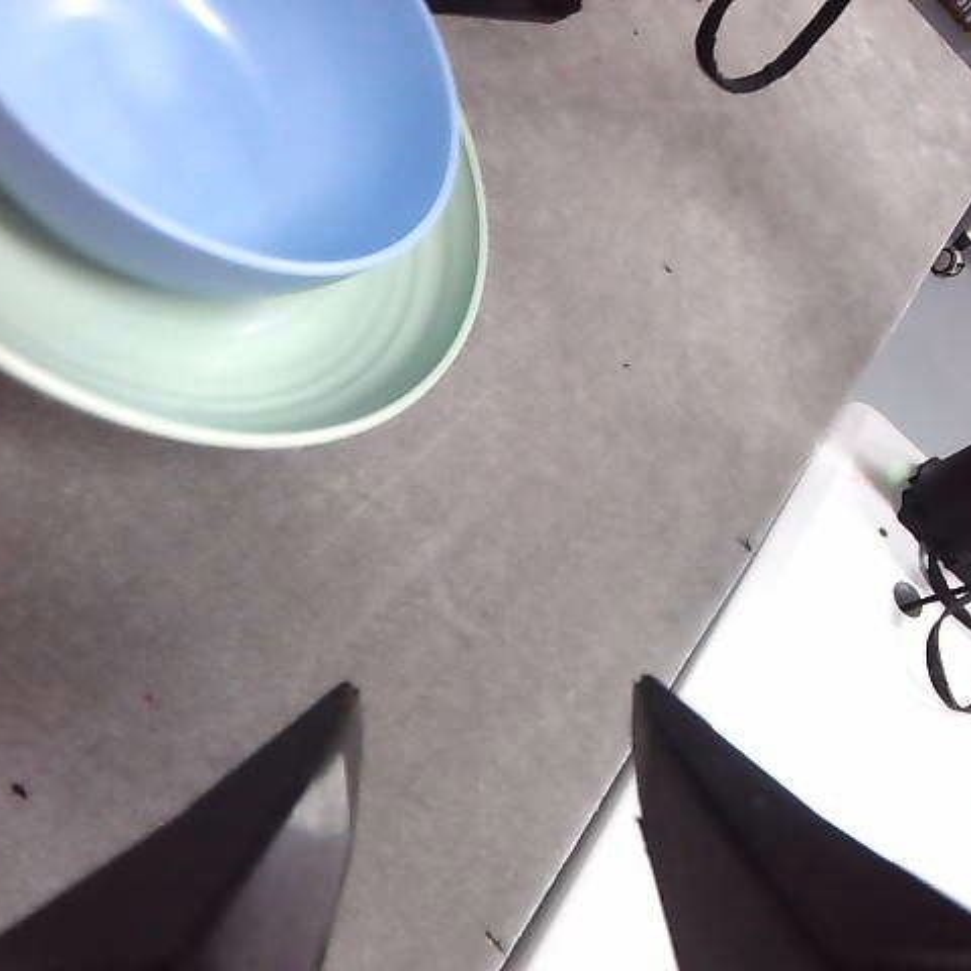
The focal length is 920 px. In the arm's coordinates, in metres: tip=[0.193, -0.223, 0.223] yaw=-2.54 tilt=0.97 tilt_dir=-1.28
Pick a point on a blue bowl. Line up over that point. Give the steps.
Blue bowl: at (205, 120)
Where the gripper would land: (236, 899)
Offset right in the image ~ -0.059 m
Offset up in the image ~ 0.229 m
Image right, in the arm's axes = (cos(yaw), sin(yaw)) = (cos(-2.54), sin(-2.54)) = (-0.824, -0.566)
Image up, in the arm's axes = (-sin(yaw), cos(yaw)) = (0.566, -0.824)
Move = offset right * image right + offset up * image up = -0.059 * (-0.824, -0.566) + 0.229 * (0.566, -0.824) = (0.178, -0.155) m
New position = tip + move = (0.193, -0.223) + (0.178, -0.155) = (0.371, -0.378) m
Distance to move = sqrt(0.178**2 + (-0.155)**2) = 0.236 m
Lined up before moving (within 0.02 m)? 0.236 >= 0.02, so no
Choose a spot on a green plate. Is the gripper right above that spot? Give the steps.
Green plate: at (241, 367)
Where the gripper would land: (236, 899)
Offset right in the image ~ -0.031 m
Offset up in the image ~ 0.165 m
Image right, in the arm's axes = (cos(yaw), sin(yaw)) = (cos(-2.54), sin(-2.54)) = (-0.824, -0.566)
Image up, in the arm's axes = (-sin(yaw), cos(yaw)) = (0.566, -0.824)
Move = offset right * image right + offset up * image up = -0.031 * (-0.824, -0.566) + 0.165 * (0.566, -0.824) = (0.119, -0.118) m
New position = tip + move = (0.193, -0.223) + (0.119, -0.118) = (0.312, -0.341) m
Distance to move = sqrt(0.119**2 + (-0.118)**2) = 0.168 m
Lined up (within 0.02 m)? 0.168 >= 0.02, so no
